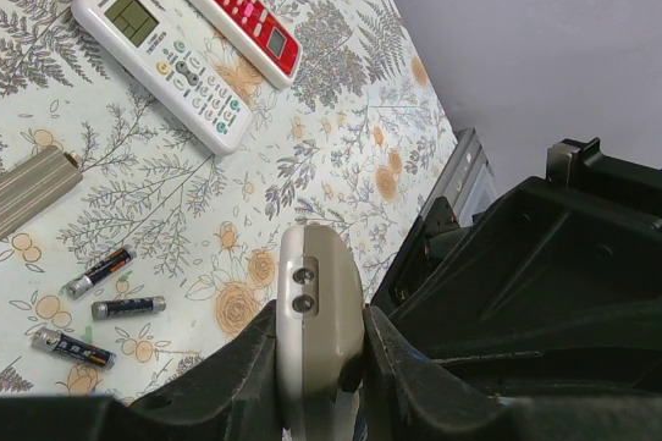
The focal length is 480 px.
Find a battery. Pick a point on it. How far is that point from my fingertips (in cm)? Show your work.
Where the fingertips would meet: pixel (325, 314), depth ≈ 14.9 cm
Battery: pixel (108, 266), depth ≈ 27.3 cm
Ahead = object depth - fingertip depth = 27.3 - 14.9 = 12.4 cm
Right of the fingertips ≈ -12.6 cm
Down from the fingertips ≈ -1.2 cm
Total distance = sqrt(ahead^2 + right^2 + down^2) = sqrt(12.4^2 + (-12.6)^2 + (-1.2)^2) = 17.7 cm
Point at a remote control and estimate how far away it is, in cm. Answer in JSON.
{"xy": [110, 7], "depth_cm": 28.8}
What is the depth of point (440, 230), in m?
0.60
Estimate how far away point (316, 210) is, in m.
0.44
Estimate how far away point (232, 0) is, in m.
0.38
